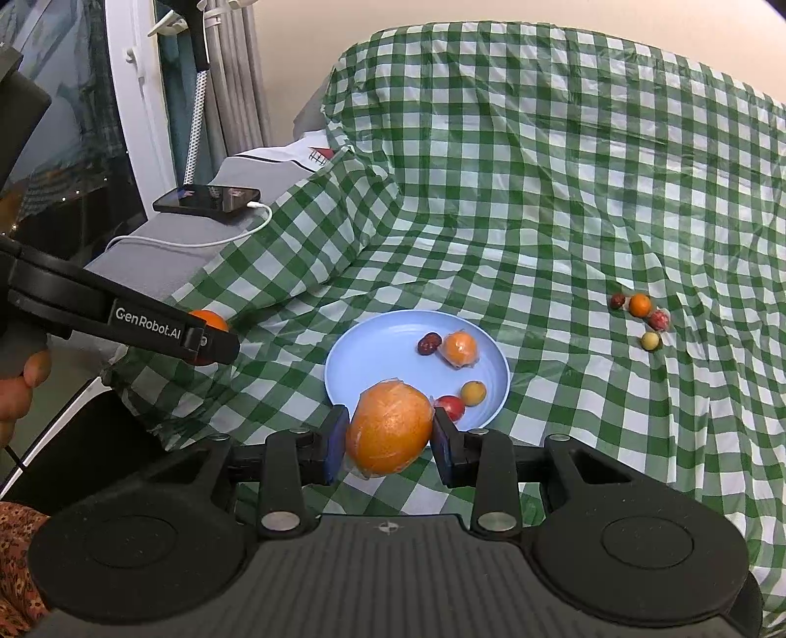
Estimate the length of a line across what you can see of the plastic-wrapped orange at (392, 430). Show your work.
Real size ~ 2.8 cm
Opposite edges: (353, 416), (426, 443)
Size in pixels = sqrt((426 - 353)**2 + (443 - 416)**2) = 78 px
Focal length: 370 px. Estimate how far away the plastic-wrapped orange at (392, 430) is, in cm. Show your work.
Depth = focal length * real size / size in pixels = 370 * 2.8 / 78 = 13.3 cm
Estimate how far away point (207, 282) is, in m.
0.383
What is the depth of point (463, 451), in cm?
9.7
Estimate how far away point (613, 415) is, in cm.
34.2
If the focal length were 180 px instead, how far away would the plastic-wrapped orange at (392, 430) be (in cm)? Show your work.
Depth = focal length * real size / size in pixels = 180 * 2.8 / 78 = 6.5 cm
